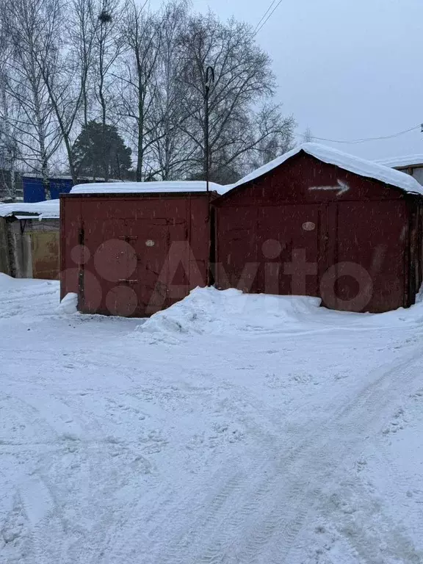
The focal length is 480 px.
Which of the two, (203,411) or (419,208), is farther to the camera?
(419,208)

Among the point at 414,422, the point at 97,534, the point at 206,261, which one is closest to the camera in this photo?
the point at 97,534

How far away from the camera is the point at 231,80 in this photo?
1108 inches

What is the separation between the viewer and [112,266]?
10.7m

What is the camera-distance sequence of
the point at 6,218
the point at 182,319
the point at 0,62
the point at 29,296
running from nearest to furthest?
1. the point at 182,319
2. the point at 29,296
3. the point at 6,218
4. the point at 0,62

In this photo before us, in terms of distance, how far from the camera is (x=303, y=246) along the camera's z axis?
924 centimetres

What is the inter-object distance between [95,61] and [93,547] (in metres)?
27.8

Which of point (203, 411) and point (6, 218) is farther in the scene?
point (6, 218)

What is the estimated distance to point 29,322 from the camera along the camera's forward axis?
394 inches

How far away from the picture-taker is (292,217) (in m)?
9.29

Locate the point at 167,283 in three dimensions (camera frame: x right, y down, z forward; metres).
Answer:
(-0.95, 0.04, 10.39)

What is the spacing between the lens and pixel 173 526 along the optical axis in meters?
2.68

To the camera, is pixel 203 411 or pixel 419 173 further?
pixel 419 173

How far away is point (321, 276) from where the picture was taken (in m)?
9.14

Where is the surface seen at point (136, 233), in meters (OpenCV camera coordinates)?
(-1.64, -1.07, 10.55)

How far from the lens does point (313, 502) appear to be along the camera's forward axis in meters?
2.87

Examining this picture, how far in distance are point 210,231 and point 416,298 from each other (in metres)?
4.23

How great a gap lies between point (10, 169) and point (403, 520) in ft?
87.7

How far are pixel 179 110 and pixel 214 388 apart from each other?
79.6 feet

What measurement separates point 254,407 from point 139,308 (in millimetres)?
6444

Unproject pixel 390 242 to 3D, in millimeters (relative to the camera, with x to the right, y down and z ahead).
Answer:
(3201, -703, 8594)

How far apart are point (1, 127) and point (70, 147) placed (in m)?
3.67

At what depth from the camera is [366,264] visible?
880 centimetres
